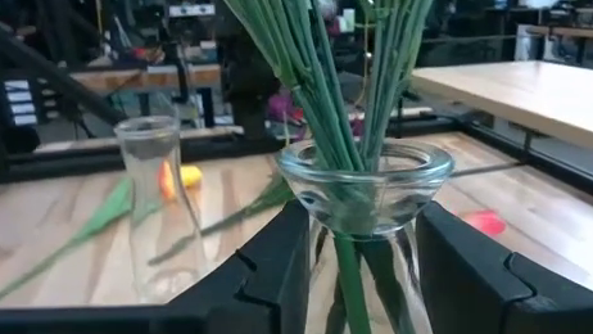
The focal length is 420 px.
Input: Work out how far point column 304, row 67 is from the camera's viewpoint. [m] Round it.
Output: Roughly 0.10 m.
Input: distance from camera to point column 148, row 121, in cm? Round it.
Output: Roughly 33 cm from the viewpoint.
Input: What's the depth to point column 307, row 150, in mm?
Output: Somewhere near 106 mm.
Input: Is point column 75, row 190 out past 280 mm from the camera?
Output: Yes.
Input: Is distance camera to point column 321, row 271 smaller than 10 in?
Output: Yes.
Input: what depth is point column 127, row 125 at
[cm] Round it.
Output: I'd estimate 32 cm.
